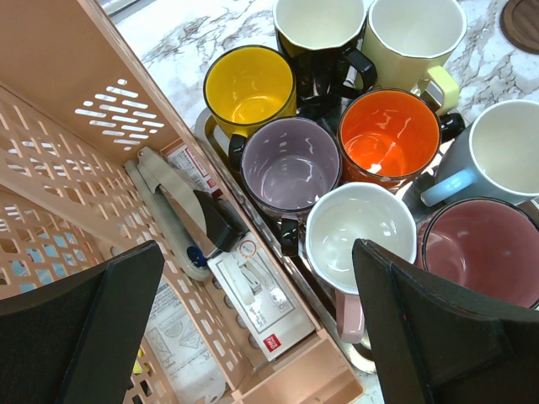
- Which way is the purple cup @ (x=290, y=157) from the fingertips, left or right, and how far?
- 2.9 cm right
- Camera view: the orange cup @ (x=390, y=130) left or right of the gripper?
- right
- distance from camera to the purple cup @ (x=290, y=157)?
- 36.2 cm
